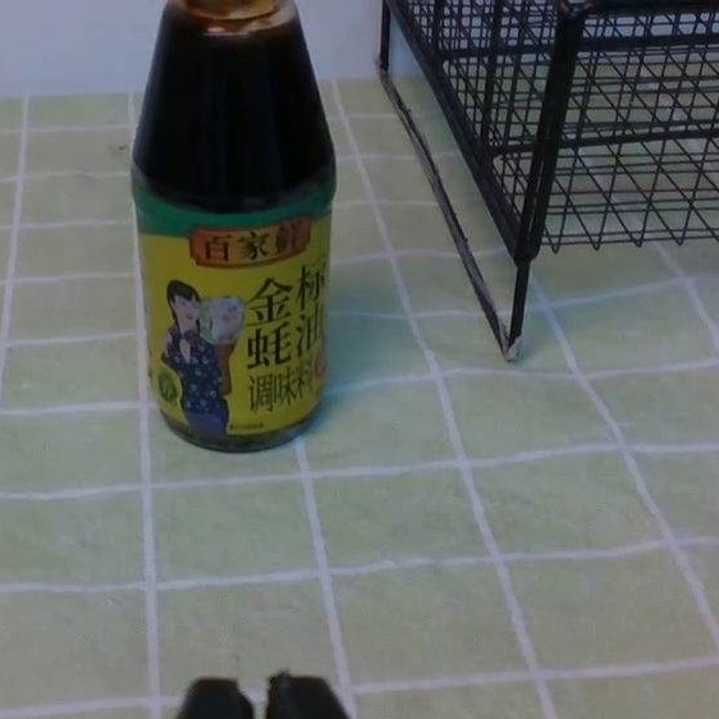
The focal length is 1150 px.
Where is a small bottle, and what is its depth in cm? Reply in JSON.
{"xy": [230, 151], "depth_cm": 29.4}
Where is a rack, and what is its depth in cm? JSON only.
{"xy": [668, 87], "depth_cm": 56.2}
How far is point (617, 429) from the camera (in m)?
0.375
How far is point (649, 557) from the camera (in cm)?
33.2
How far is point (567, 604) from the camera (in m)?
0.320
